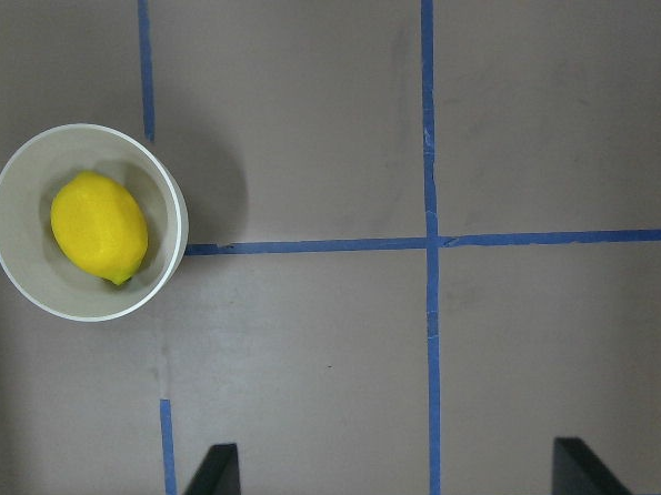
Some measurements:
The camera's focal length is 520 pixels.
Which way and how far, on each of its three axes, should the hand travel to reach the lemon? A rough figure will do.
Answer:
The lemon is 212 millimeters to the left, 60 millimeters up and 253 millimeters forward.
